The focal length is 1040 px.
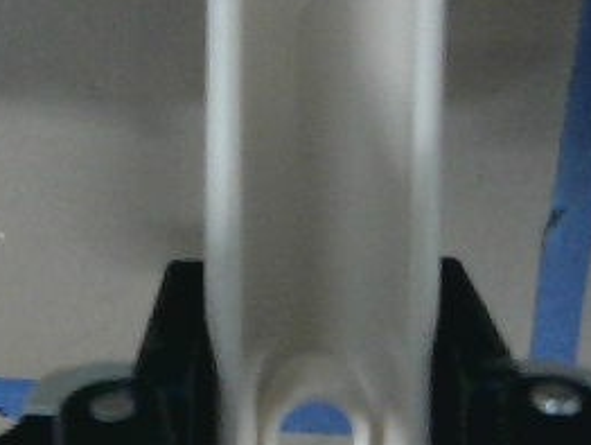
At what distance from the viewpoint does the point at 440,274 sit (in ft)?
0.492

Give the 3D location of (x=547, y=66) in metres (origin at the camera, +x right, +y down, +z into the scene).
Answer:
(0.050, -0.031, 0.209)

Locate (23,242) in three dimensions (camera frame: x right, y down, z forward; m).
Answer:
(-0.057, 0.004, 0.216)

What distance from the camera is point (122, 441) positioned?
10.3 centimetres

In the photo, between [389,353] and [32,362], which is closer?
[389,353]

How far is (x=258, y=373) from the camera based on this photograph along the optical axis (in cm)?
15.1

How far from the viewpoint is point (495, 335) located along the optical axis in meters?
0.135

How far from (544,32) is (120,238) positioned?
95mm

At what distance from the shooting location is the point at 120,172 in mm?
212

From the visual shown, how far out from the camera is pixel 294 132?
154 mm

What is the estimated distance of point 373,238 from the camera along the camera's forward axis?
0.493 feet

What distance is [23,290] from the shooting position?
22.0 cm

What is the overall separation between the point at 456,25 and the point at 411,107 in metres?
0.065

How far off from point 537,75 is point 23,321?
0.118 m

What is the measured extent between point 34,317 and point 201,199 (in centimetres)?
4.4

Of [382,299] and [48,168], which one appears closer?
[382,299]

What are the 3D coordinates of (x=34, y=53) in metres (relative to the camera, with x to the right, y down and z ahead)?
(-0.052, -0.034, 0.203)

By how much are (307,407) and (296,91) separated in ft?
0.340

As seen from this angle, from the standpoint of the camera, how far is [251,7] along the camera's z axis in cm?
14.8

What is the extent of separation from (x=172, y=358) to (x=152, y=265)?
9.4 cm

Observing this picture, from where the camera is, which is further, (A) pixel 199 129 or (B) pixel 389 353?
(A) pixel 199 129
